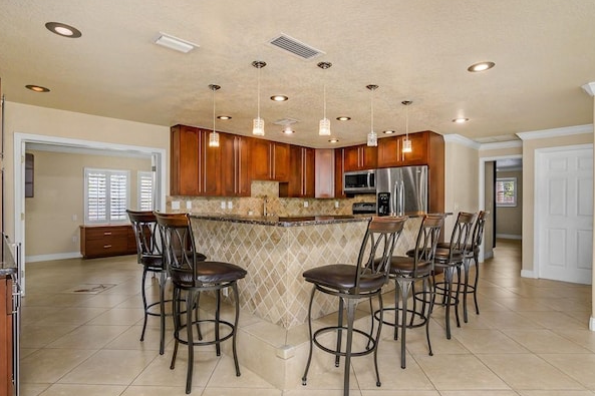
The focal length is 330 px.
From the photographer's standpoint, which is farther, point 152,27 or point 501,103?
point 501,103

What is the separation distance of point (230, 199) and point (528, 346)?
4.51m

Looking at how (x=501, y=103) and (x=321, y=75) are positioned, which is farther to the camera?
(x=501, y=103)

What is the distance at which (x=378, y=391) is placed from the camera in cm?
215

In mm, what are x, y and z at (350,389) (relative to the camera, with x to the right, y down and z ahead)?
(351, 1269, 2164)

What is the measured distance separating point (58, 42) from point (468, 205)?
6.31m

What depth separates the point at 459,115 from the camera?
4367mm

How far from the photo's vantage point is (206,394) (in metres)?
2.09

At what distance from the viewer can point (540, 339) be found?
294 cm

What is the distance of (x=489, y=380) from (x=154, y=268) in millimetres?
2786

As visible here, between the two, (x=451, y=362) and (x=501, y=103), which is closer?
(x=451, y=362)

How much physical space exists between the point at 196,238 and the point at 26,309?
6.70ft

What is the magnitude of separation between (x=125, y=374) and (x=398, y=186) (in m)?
4.74

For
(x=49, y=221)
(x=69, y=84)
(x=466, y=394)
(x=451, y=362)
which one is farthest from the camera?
(x=49, y=221)

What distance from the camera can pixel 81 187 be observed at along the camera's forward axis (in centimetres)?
704

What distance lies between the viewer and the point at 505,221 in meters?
10.6

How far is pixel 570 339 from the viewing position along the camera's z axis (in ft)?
9.71

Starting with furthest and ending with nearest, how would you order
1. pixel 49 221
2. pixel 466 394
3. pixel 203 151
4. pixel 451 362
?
1. pixel 49 221
2. pixel 203 151
3. pixel 451 362
4. pixel 466 394

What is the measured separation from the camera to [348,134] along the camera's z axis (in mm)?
5541

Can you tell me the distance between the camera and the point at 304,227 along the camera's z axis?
8.86 feet

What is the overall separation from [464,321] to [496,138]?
3924 mm

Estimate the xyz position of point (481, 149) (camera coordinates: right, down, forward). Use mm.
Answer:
(3631, -950, 6556)

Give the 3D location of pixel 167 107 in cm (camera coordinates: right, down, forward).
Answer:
(-159, -110, 403)
